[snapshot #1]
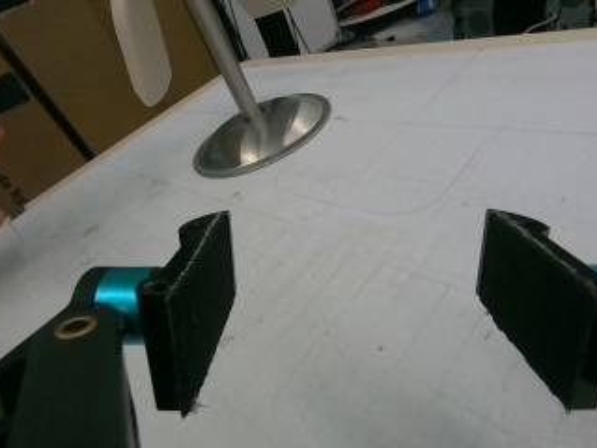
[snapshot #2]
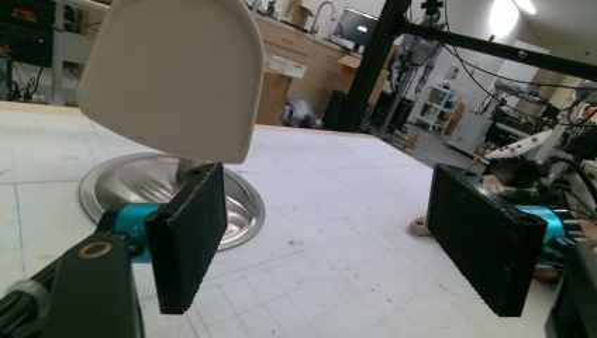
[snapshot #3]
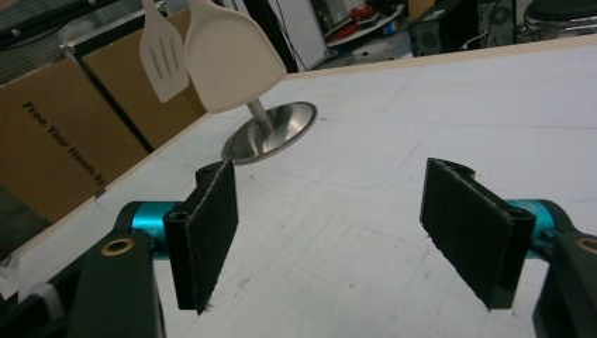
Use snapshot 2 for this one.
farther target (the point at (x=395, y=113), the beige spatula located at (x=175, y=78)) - the point at (x=395, y=113)
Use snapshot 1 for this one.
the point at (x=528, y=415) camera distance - 134 mm
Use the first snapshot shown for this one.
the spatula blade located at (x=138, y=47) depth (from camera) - 323 mm
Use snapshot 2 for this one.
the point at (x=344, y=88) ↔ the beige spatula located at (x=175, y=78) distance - 3217 mm
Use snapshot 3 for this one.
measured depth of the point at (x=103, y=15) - 2066 mm
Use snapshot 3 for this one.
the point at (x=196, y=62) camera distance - 356 mm
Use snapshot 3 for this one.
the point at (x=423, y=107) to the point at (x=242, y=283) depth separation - 88 mm
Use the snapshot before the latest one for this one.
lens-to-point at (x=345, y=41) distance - 3566 mm
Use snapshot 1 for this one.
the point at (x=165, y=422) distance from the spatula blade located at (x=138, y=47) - 274 mm
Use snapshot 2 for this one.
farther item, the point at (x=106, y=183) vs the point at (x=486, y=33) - the point at (x=486, y=33)
